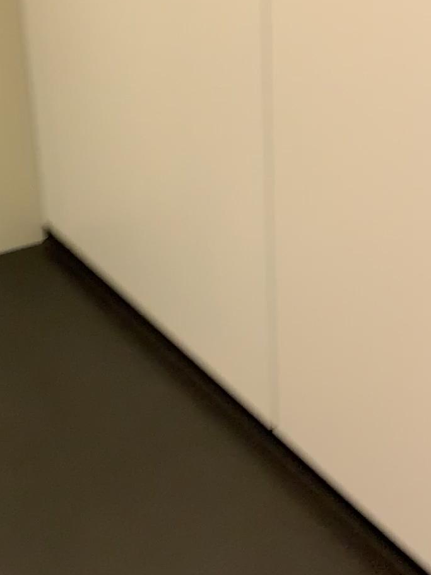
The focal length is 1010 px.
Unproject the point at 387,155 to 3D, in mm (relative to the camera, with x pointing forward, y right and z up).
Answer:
(1705, 288, 221)

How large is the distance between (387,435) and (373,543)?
0.27 metres

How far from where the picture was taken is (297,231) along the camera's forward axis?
6.62 feet

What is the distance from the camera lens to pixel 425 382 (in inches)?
70.9

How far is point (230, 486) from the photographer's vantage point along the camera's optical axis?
2251mm

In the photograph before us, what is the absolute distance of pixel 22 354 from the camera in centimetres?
274

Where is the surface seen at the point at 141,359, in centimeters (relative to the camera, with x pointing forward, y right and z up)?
(272, -20, -19)

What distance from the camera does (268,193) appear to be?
207cm

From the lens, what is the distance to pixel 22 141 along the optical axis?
3219mm

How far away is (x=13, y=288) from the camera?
3.09 meters

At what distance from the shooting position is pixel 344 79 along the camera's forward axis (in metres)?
1.74

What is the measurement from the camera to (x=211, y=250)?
2.38 metres

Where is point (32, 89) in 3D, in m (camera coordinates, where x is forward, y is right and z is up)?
(3.10, -0.58, 0.62)
